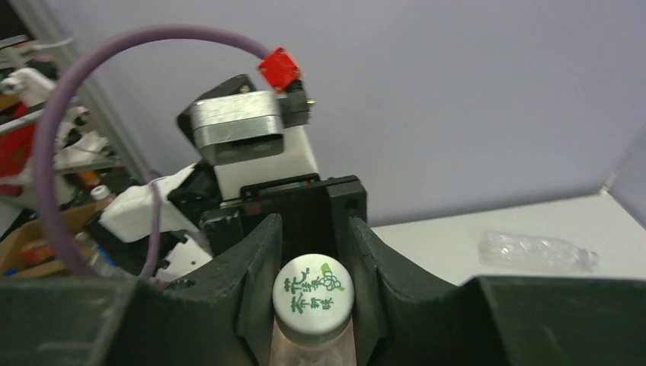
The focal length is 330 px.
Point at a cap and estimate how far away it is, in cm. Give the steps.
Location: (312, 285)
Edges: (313, 254), (313, 345)
Size in pixels = 345 - 254 = 91 px
True size ≈ 3.1 cm
Distance from the camera = focal length * true size / size in pixels = 330 * 3.1 / 91 = 11.2 cm
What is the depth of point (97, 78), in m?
0.540
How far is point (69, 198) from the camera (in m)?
2.168
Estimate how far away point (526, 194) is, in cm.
79.4
